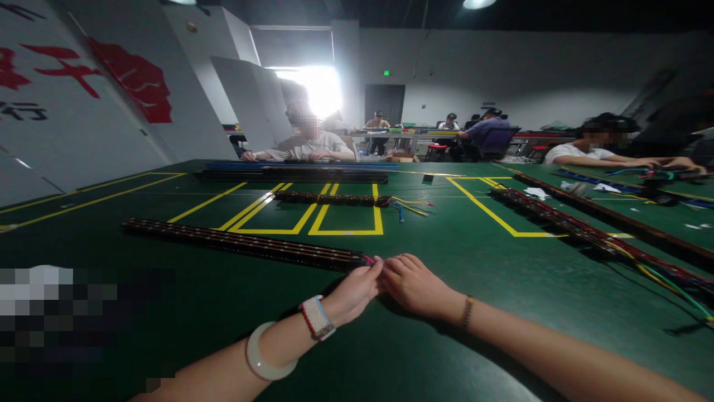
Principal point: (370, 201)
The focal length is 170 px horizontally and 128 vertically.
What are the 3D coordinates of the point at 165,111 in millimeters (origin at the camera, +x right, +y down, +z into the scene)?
(-1380, -802, 1178)

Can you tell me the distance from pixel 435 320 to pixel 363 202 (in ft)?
1.454

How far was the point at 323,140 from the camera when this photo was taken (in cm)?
120.9

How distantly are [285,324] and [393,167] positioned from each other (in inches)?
34.69

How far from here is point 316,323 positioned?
0.222 metres

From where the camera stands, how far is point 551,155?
1443 millimetres

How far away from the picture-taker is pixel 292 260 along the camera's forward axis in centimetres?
37.8

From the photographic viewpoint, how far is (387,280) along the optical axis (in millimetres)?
302

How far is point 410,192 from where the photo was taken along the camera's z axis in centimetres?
73.2

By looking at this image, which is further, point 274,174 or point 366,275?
point 274,174

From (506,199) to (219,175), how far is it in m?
1.163

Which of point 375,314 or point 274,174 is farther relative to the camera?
point 274,174

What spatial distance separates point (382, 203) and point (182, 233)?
53.7 cm

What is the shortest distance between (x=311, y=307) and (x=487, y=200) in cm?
72.3

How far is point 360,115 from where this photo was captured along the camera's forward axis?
497.3cm

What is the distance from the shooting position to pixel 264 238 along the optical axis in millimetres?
398

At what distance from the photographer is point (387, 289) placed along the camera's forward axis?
11.67 inches

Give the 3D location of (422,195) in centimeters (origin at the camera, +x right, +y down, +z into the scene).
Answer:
(21.5, -2.9, 70.4)

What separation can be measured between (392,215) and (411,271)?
0.280 m

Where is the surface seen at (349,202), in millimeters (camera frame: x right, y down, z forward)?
(-70, 8, 620)
